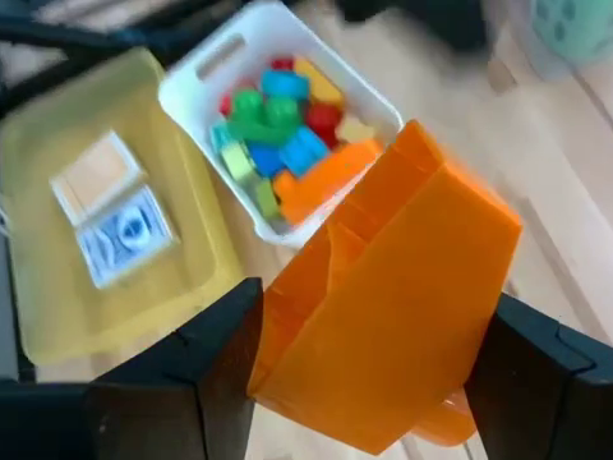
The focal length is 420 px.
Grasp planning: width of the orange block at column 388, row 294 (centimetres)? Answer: Something like 6.3 centimetres.
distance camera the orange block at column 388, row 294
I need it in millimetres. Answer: Estimated at 82 millimetres.
